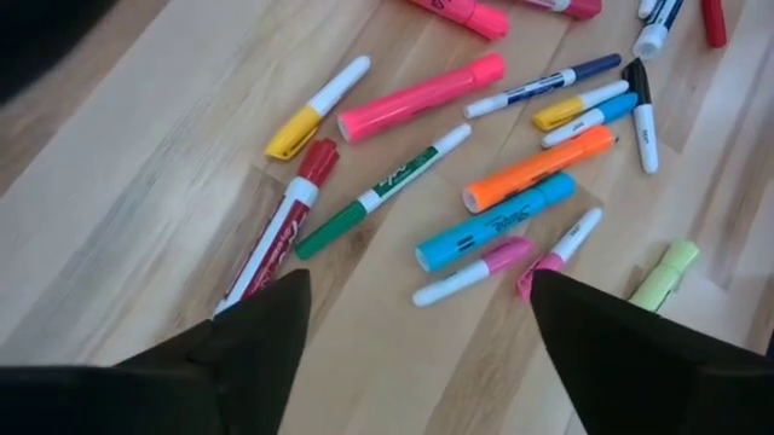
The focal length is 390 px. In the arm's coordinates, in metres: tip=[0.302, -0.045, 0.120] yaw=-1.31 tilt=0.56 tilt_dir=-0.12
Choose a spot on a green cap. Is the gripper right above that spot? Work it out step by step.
Green cap: pixel (347, 218)
Spot straight below the gripper: (358, 288)
Gap right in the picture ≈ -0.009 m
Gap up in the picture ≈ 0.042 m
Picture right, in the arm's axes = (cos(yaw), sin(yaw)) = (cos(-1.31), sin(-1.31)) = (0.258, -0.966)
Picture up, in the arm's axes = (-sin(yaw), cos(yaw)) = (0.966, 0.258)
Move = gap right * picture right + gap up * picture up = -0.009 * (0.258, -0.966) + 0.042 * (0.966, 0.258) = (0.038, 0.020) m
Target = tip + move = (0.302, -0.045) + (0.038, 0.020) = (0.340, -0.025) m
Distance to move = sqrt(0.038^2 + 0.020^2) = 0.043 m
Lined up (within 0.02 m)? 0.043 >= 0.02, so no
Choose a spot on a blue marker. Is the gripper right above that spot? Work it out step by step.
Blue marker: pixel (587, 70)
Spot straight below the gripper: (358, 288)
Gap right in the picture ≈ 0.163 m
Gap up in the picture ≈ 0.156 m
Picture right, in the arm's axes = (cos(yaw), sin(yaw)) = (cos(-1.31), sin(-1.31)) = (0.258, -0.966)
Picture up, in the arm's axes = (-sin(yaw), cos(yaw)) = (0.966, 0.258)
Move = gap right * picture right + gap up * picture up = 0.163 * (0.258, -0.966) + 0.156 * (0.966, 0.258) = (0.193, -0.117) m
Target = tip + move = (0.302, -0.045) + (0.193, -0.117) = (0.495, -0.162) m
Distance to move = sqrt(0.193^2 + (-0.117)^2) = 0.226 m
Lined up (within 0.02 m)? 0.226 >= 0.02, so no
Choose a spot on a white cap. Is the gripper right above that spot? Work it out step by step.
White cap: pixel (651, 40)
Spot straight below the gripper: (358, 288)
Gap right in the picture ≈ 0.217 m
Gap up in the picture ≈ 0.184 m
Picture right, in the arm's axes = (cos(yaw), sin(yaw)) = (cos(-1.31), sin(-1.31)) = (0.258, -0.966)
Picture up, in the arm's axes = (-sin(yaw), cos(yaw)) = (0.966, 0.258)
Move = gap right * picture right + gap up * picture up = 0.217 * (0.258, -0.966) + 0.184 * (0.966, 0.258) = (0.234, -0.162) m
Target = tip + move = (0.302, -0.045) + (0.234, -0.162) = (0.536, -0.207) m
Distance to move = sqrt(0.234^2 + (-0.162)^2) = 0.285 m
Lined up (within 0.02 m)? 0.285 >= 0.02, so no
